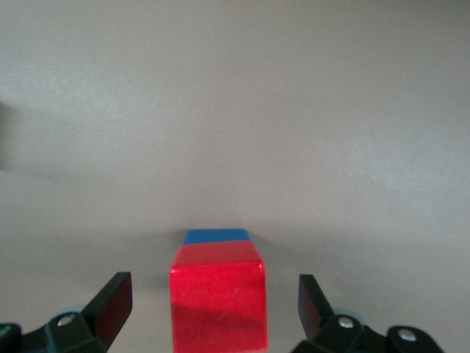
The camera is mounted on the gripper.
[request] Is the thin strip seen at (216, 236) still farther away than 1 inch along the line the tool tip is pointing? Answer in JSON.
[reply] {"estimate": true}
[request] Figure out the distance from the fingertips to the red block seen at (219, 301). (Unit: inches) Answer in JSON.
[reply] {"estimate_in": 0.6}
